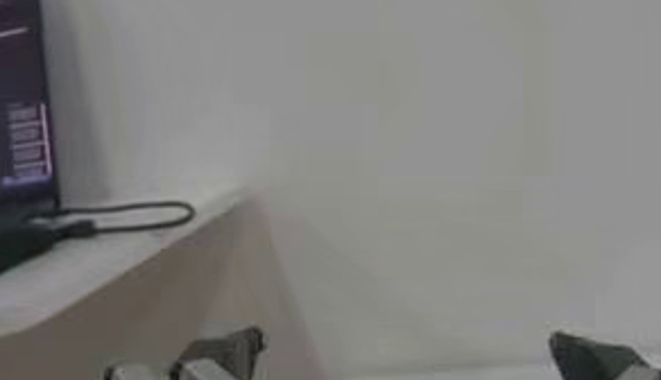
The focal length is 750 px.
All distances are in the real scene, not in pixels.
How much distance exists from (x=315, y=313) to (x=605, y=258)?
0.278m

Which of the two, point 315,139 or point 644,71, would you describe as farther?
point 315,139

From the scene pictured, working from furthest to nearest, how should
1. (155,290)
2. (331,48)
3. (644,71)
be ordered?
(155,290) > (331,48) > (644,71)

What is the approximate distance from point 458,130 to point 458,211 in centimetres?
7.5

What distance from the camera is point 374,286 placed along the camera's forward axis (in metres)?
0.714

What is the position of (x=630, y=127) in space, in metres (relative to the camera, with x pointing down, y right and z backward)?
(-0.055, 0.265, -0.637)

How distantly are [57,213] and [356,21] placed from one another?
12.27 inches

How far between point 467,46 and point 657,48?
164mm

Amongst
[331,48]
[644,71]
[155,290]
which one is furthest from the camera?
[155,290]

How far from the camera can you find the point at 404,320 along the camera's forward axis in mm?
713

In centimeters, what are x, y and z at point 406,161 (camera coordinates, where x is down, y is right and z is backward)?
(-2.7, 7.1, -68.8)

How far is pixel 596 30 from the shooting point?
2.070 feet

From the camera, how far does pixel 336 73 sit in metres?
0.691

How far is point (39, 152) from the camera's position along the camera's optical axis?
0.724 metres

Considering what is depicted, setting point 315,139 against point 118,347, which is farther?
point 118,347

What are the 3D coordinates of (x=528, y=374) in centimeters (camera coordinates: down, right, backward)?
(16.5, 17.8, -66.2)

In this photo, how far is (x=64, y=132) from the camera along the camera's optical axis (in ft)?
2.509

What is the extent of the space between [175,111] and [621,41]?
420 mm

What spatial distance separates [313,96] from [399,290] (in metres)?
0.201

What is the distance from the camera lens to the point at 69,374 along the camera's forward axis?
2.643ft

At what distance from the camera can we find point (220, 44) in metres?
0.713

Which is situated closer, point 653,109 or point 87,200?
point 653,109

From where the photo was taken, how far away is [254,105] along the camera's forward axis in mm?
714
